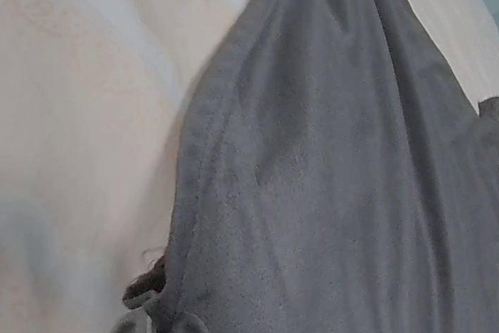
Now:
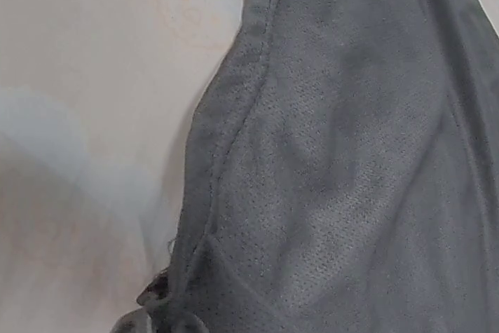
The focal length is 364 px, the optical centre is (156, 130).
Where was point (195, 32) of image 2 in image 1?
[106, 78]
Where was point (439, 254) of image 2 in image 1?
[366, 313]
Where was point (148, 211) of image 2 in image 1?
[34, 242]
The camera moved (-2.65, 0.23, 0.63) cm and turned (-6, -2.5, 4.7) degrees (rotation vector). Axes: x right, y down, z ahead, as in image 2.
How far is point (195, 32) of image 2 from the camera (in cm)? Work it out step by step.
Same point in image 1: (106, 78)
Lens distortion: small
With the camera's turn undone = (106, 78) rotated by (6, 2.5, -4.7) degrees = (116, 43)
Shift in x = 116 - 195 = -79 px
Pixels from centre = 116 - 156 = -40 px
Depth = (focal length × move right - pixels from centre × move ahead) / shift = (364 × (-2.65) - (-40) × 0.63) / (-79) = (-964.6 - (-25.2)) / (-79) = -939.4 / (-79) = 11.9 cm
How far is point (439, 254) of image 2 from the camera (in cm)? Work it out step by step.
Same point in image 1: (366, 313)
Lens distortion: too large to triangulate
Depth by eye ≈ 15.0 cm
